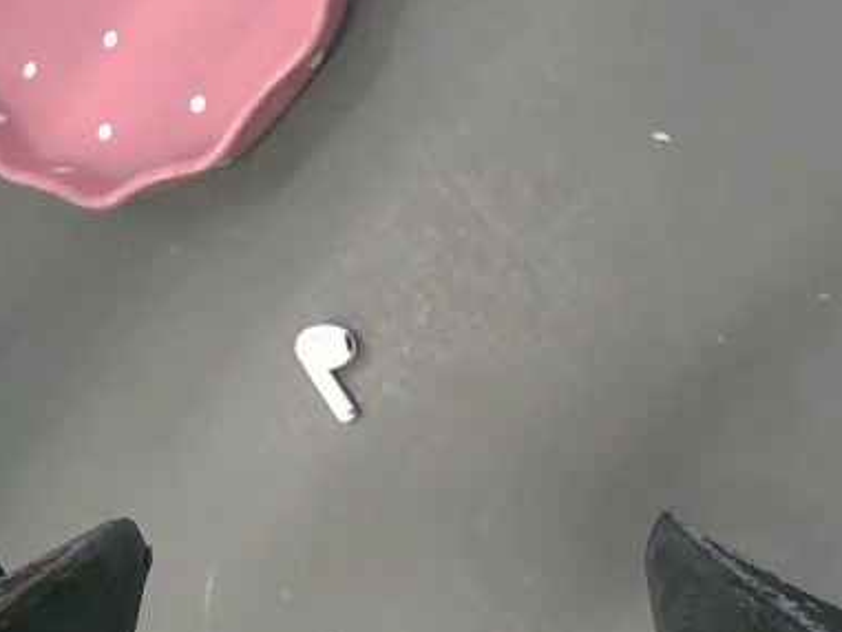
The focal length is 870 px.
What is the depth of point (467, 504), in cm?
26.6
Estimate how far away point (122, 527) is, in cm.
14.0
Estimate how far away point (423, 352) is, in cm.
27.4
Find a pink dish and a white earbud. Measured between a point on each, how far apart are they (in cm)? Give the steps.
Pink dish: pixel (135, 29), depth ≈ 31.7 cm
White earbud: pixel (321, 345), depth ≈ 27.8 cm
Difference across the image ≈ 14.1 cm
Depth difference = 31.7 - 27.8 = 3.9 cm
Distance = √(difference across the image² + depth difference²) = √(14.1² + 3.9²) = 14.6 cm
